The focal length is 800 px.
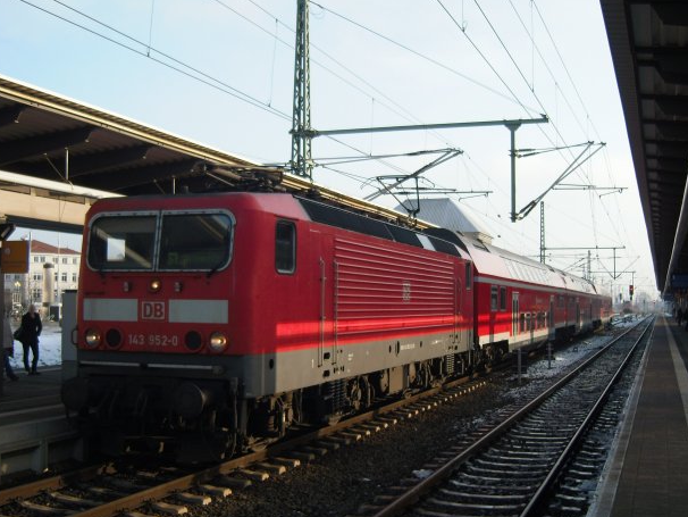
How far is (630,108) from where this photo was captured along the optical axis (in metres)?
10.7

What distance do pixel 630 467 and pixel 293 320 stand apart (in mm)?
4296

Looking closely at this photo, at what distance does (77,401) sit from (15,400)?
3.86 m

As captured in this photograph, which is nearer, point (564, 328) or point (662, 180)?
point (662, 180)

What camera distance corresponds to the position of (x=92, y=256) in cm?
962

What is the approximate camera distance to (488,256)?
2105 cm

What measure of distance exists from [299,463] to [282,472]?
0.43 meters

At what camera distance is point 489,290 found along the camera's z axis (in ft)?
65.2

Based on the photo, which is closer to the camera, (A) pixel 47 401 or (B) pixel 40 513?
(B) pixel 40 513

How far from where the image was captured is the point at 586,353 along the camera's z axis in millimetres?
30794

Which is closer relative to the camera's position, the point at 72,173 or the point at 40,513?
the point at 40,513

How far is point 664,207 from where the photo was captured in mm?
22718

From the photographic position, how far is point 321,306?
10317 mm

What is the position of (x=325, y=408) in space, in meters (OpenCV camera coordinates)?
(-0.25, 2.04, 10.87)

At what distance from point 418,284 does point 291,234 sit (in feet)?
17.2

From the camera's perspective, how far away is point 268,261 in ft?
29.5

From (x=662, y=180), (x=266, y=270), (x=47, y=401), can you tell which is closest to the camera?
(x=266, y=270)

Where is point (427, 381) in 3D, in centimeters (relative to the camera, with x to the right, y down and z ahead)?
(166, 243, 1585)

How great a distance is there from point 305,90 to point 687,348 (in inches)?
866

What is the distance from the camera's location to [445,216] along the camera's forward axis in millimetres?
68375

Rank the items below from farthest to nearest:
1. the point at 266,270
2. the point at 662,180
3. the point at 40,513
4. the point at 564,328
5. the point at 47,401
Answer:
the point at 564,328, the point at 662,180, the point at 47,401, the point at 266,270, the point at 40,513

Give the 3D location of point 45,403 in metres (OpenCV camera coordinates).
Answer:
(-4.33, 2.11, 11.62)

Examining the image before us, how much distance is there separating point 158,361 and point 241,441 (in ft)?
4.40
